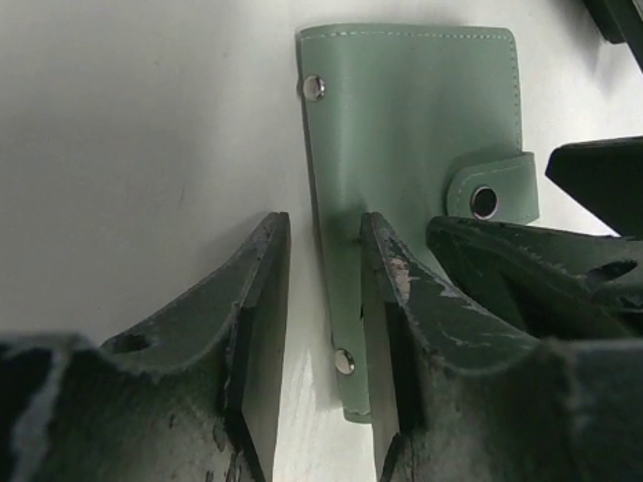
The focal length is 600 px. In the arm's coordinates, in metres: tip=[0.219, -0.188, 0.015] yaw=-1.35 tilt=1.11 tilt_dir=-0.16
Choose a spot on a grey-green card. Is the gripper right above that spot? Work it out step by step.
Grey-green card: at (409, 86)
Spot straight below the gripper: (321, 227)
Error right in the image ≈ 0.027 m
Error up in the image ≈ 0.038 m
Image right, in the arm's axes = (cos(yaw), sin(yaw)) = (cos(-1.35), sin(-1.35)) = (0.219, -0.976)
Image up, in the arm's axes = (-sin(yaw), cos(yaw)) = (0.976, 0.219)
Move = error right × image right + error up × image up = 0.027 × (0.219, -0.976) + 0.038 × (0.976, 0.219) = (0.043, -0.018) m
New position = tip + move = (0.219, -0.188) + (0.043, -0.018) = (0.262, -0.206) m
Length of the move = √(0.043² + (-0.018)²) = 0.047 m
Lined up (within 0.02 m)? 0.047 ≥ 0.02, so no
